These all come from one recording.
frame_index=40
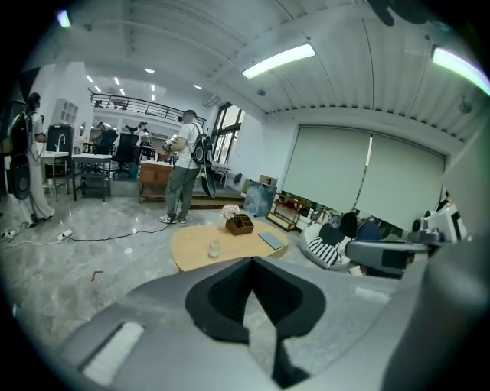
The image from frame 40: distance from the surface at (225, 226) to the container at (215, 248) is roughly 38 centimeters
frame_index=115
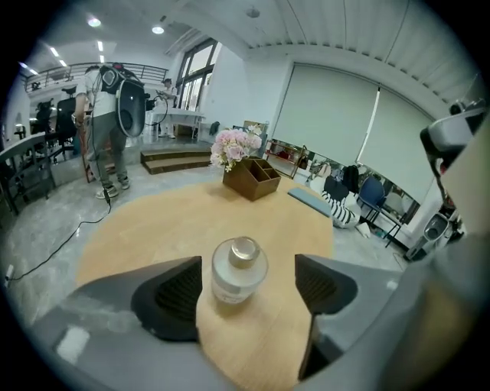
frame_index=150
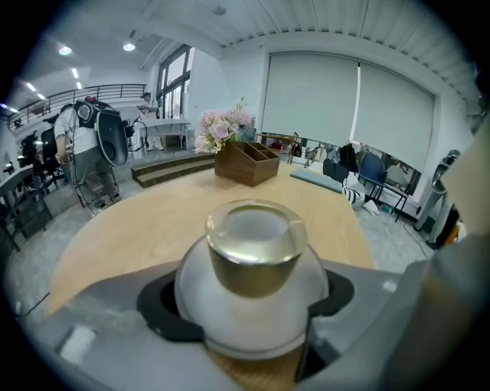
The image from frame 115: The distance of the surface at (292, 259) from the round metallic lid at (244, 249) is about 18 centimeters.
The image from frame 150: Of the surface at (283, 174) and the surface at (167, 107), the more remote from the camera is the surface at (167, 107).
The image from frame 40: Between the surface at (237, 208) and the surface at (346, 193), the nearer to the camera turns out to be the surface at (237, 208).
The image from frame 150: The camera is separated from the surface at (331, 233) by 18 centimeters.
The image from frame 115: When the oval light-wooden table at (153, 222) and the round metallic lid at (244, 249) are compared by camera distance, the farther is the oval light-wooden table.
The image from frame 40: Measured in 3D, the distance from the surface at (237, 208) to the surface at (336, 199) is 211 centimeters.
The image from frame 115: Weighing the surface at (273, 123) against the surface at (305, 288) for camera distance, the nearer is the surface at (305, 288).
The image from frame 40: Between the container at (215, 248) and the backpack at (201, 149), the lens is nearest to the container.
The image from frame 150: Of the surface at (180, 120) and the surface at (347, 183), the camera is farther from the surface at (180, 120).
